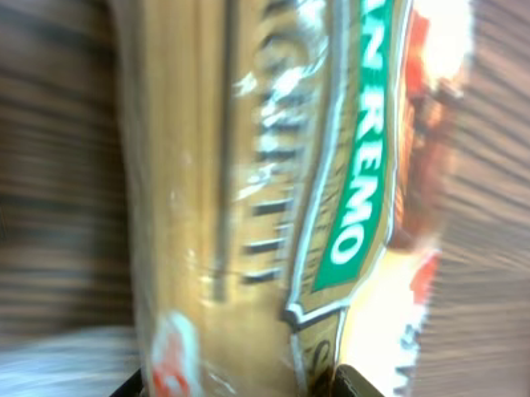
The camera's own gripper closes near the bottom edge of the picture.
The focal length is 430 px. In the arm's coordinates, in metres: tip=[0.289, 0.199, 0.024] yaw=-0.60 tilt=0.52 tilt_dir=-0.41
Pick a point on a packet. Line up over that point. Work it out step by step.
Packet: at (243, 227)
Spot straight below the gripper: (246, 388)
Gap right in the picture ≈ -0.003 m
Gap up in the picture ≈ 0.040 m
Picture right, in the arm's axes = (cos(yaw), sin(yaw)) = (cos(-0.60), sin(-0.60)) = (0.825, -0.565)
Picture up, in the arm's axes = (-sin(yaw), cos(yaw)) = (0.565, 0.825)
Move = gap right * picture right + gap up * picture up = -0.003 * (0.825, -0.565) + 0.040 * (0.565, 0.825) = (0.020, 0.035) m
Target = tip + move = (0.289, 0.199) + (0.020, 0.035) = (0.309, 0.234) m
Length of the move = sqrt(0.020^2 + 0.035^2) = 0.040 m
Lined up before the move (within 0.02 m)? 0.040 >= 0.02, so no
